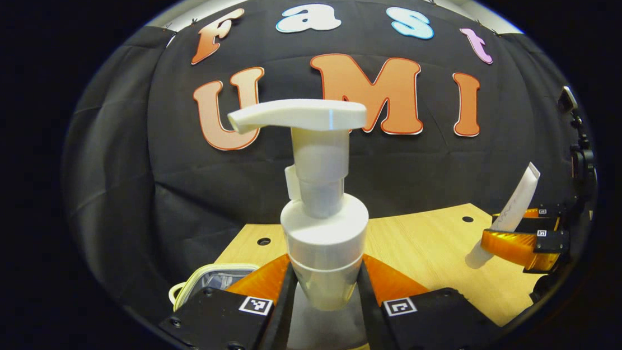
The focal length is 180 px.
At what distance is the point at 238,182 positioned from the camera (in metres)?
0.671

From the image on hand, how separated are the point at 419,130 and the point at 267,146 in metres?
0.551

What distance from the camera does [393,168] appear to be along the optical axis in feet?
2.035

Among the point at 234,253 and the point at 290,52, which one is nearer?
the point at 290,52

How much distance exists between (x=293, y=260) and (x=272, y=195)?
0.613m

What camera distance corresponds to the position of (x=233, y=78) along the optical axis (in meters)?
0.500

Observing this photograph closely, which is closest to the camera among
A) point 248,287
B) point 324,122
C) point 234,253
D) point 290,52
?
point 324,122

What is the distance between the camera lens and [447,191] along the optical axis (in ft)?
2.140

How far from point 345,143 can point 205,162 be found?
71.6cm

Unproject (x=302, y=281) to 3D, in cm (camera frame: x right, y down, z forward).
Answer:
(-0.8, 8.6, 10.7)

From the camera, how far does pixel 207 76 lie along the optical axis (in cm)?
49.7

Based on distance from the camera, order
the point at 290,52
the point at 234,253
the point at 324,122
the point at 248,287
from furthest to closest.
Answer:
1. the point at 234,253
2. the point at 290,52
3. the point at 248,287
4. the point at 324,122

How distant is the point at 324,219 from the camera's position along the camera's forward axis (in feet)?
0.286

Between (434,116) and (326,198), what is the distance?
0.680 metres

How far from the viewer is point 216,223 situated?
0.766 m

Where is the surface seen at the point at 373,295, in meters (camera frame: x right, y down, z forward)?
(0.032, 0.075, 0.072)

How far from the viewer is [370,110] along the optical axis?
53.8 cm

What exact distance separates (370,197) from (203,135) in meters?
0.713

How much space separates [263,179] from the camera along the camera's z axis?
0.663 meters

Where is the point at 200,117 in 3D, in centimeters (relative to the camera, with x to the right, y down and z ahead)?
(-42.9, -24.9, 56.0)

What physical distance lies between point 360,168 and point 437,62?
0.596 m

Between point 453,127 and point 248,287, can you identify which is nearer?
point 248,287

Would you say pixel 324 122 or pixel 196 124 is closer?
pixel 324 122
